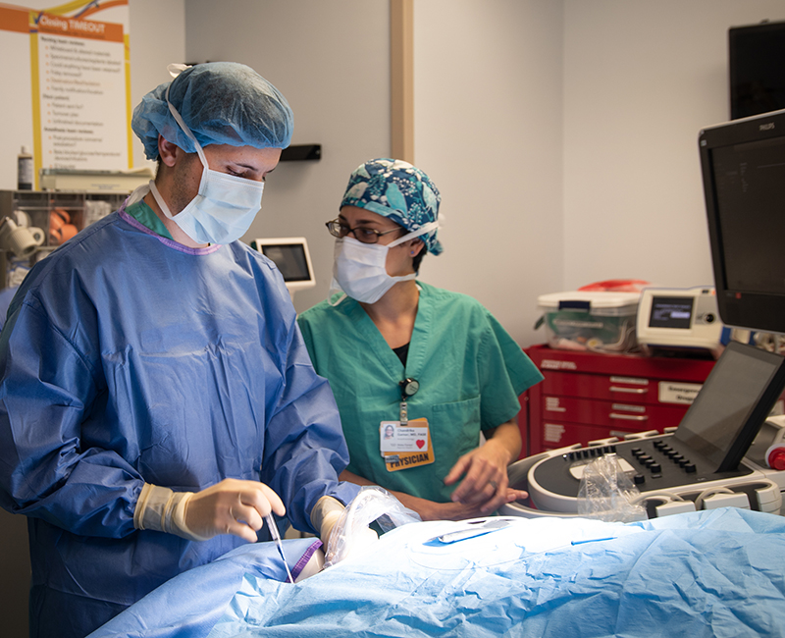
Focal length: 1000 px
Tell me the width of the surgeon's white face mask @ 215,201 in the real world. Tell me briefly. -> 0.16 meters or so.
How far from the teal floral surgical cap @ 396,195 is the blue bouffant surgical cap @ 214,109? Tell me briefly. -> About 0.54 meters.
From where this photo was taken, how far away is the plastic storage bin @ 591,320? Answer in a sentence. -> Its depth is about 2.94 meters.
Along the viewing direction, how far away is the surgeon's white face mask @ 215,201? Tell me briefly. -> Estimated at 1.63 meters.
